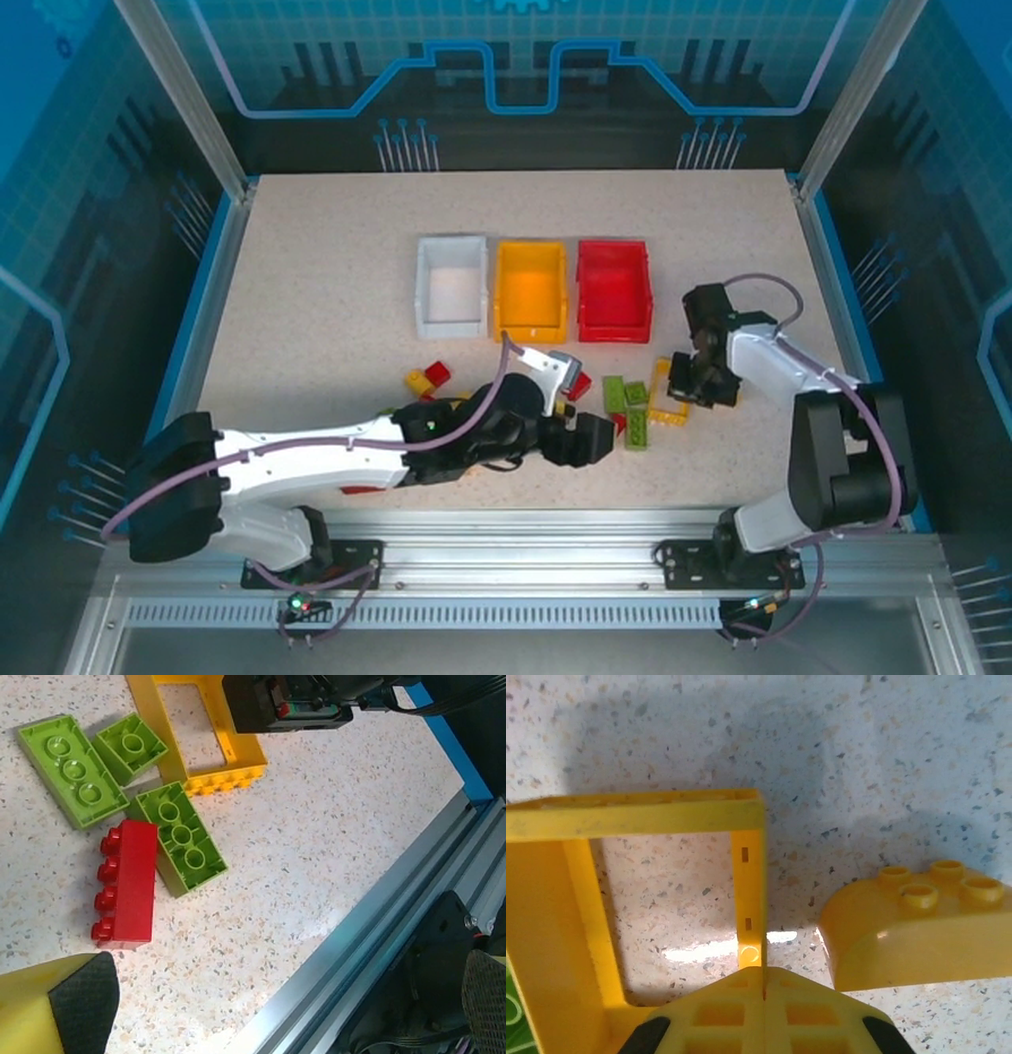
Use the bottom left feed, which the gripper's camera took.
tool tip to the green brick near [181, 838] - 18.9 cm.
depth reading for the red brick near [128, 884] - 22.4 cm.
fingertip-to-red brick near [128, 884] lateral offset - Left 8.3 cm.
